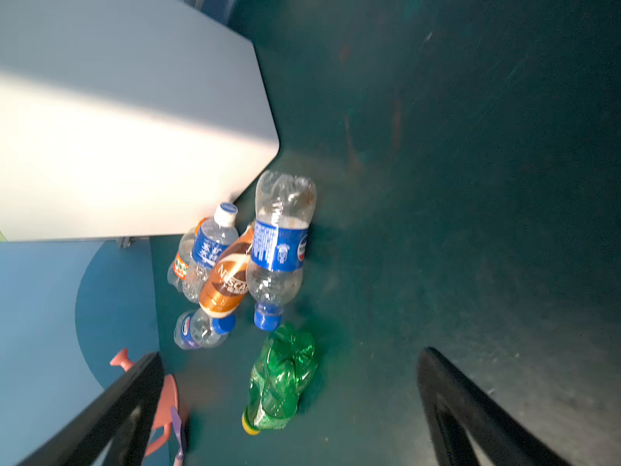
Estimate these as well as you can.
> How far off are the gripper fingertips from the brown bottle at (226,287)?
246 millimeters
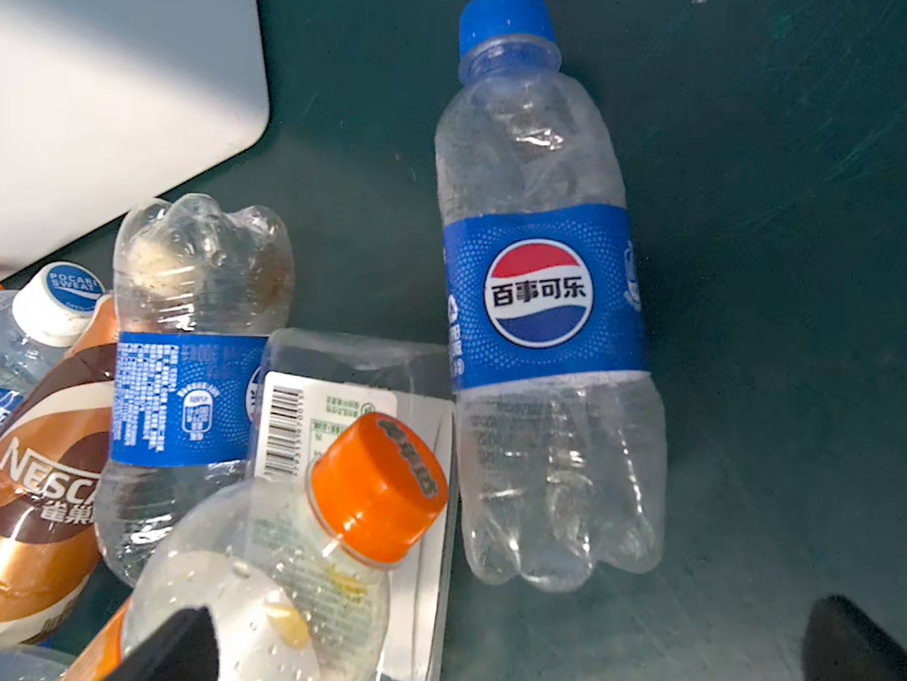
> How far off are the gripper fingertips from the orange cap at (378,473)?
55 millimeters
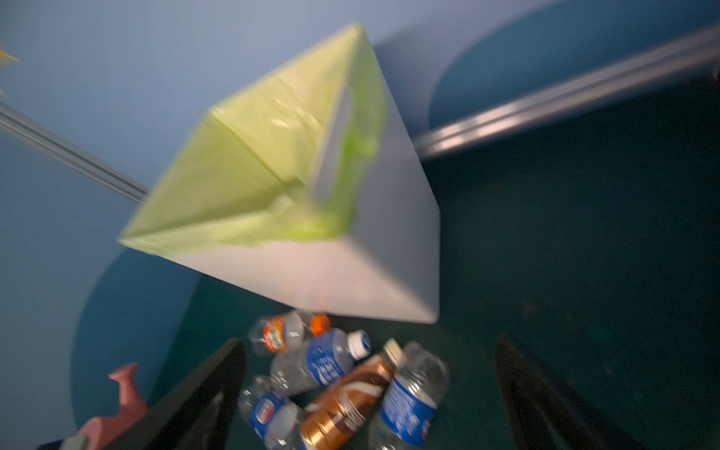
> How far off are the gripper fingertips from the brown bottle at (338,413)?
303 millimeters
